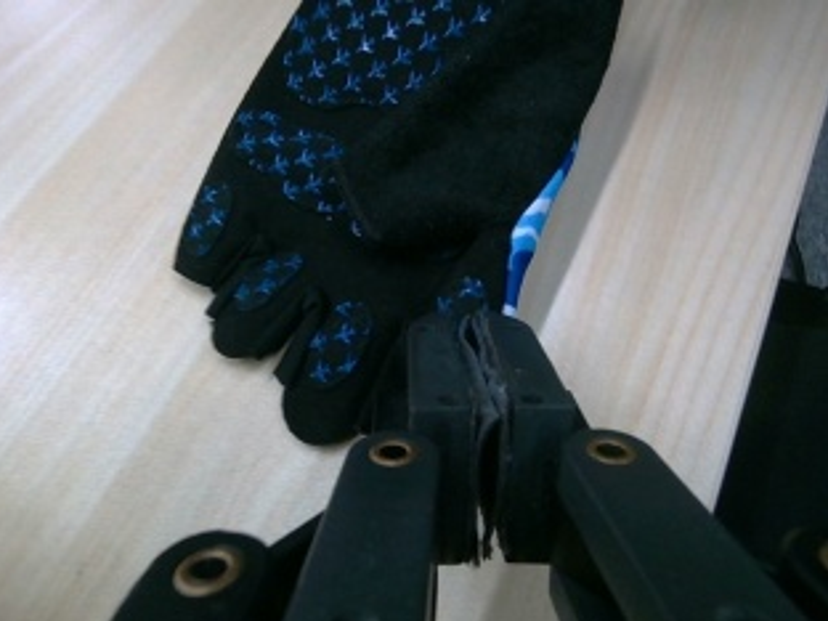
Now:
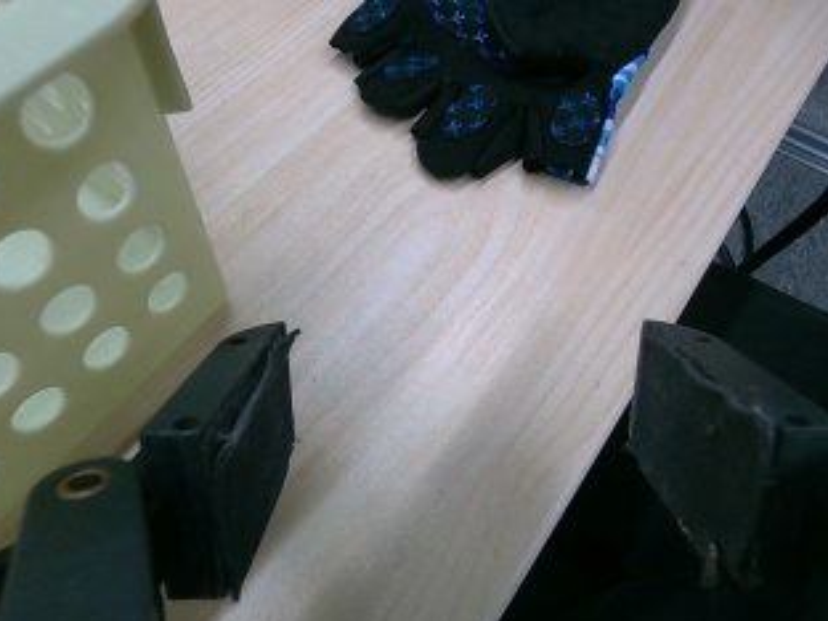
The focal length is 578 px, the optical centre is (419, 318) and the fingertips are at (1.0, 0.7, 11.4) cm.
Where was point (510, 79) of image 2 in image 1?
[392, 265]
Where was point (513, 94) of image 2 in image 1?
[393, 303]
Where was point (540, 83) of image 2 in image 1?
[432, 261]
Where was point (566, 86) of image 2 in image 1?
[458, 262]
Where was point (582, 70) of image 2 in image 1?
[470, 235]
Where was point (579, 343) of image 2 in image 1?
out of view
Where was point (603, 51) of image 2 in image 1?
[494, 194]
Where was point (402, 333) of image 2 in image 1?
out of view
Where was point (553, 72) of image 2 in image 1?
[440, 245]
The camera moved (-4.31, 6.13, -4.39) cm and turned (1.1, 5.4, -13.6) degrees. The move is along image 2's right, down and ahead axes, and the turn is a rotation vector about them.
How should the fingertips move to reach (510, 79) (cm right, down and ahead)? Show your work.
In image 1: (392, 265)
Lens distortion: small
With the camera's turn undone = (392, 265) rotated by (-1.1, -5.4, 13.6) degrees = (350, 264)
Parallax in y = 264 - 79 = 185 px
Pixels from centre = 264 - 318 = -54 px
Depth = (focal length * move down - pixels from centre * move ahead) / parallax = (578 * 6.13 - (-54) * (-4.39)) / 185 = (3543.14 - 237.06) / 185 = 3306.08 / 185 = 17.9 cm
Right of the camera = (x - centre x) * depth / focal length = (510 - 419) * 17.9 / 578 = 2.8 cm
Down from the camera = (y - centre y) * depth / focal length = (79 - 318) * 17.9 / 578 = -7.4 cm
Offset = (right, down, depth) - fingertips = (2.8, -7.4, 17.9) - (1.0, 0.7, 11.4) = (1.8, -8.1, 6.5) cm
Would the fingertips close on that exact spot? no
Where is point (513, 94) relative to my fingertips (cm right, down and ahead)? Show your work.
In image 1: (393, 303)
Lens distortion: small
With the camera's turn undone = (393, 303) rotated by (-1.1, -5.4, 13.6) degrees = (342, 302)
Parallax in y = 302 - 94 = 208 px
Pixels from centre = 302 - 318 = -16 px
Depth = (focal length * move down - pixels from centre * move ahead) / parallax = (578 * 6.13 - (-16) * (-4.39)) / 208 = (3543.14 - 70.24) / 208 = 3472.9 / 208 = 16.7 cm
Right of the camera = (x - centre x) * depth / focal length = (513 - 419) * 16.7 / 578 = 2.7 cm
Down from the camera = (y - centre y) * depth / focal length = (94 - 318) * 16.7 / 578 = -6.5 cm
Offset = (right, down, depth) - fingertips = (2.7, -6.5, 16.7) - (1.0, 0.7, 11.4) = (1.7, -7.2, 5.3) cm
Would the fingertips close on that exact spot? no
